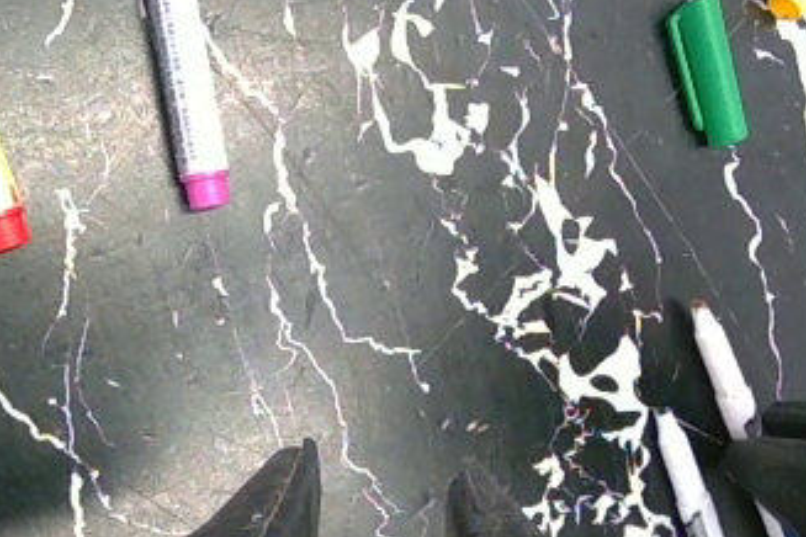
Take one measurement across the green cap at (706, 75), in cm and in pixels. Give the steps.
Actual size ≈ 4.0 cm
Opposite edges: (690, 0), (723, 147)
Size in pixels = √((723 − 690)² + (147 − 0)²) = 151 px
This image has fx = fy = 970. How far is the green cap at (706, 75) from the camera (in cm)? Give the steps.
Depth = focal length × actual size ÷ size in pixels = 970 × 4.0 ÷ 151 = 25.7 cm
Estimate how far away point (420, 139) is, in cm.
23.9
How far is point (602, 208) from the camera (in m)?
0.263
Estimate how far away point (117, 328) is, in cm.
21.3
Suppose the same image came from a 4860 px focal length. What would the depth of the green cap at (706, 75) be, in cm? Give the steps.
Depth = focal length × actual size ÷ size in pixels = 4860 × 4.0 ÷ 151 = 128.7 cm
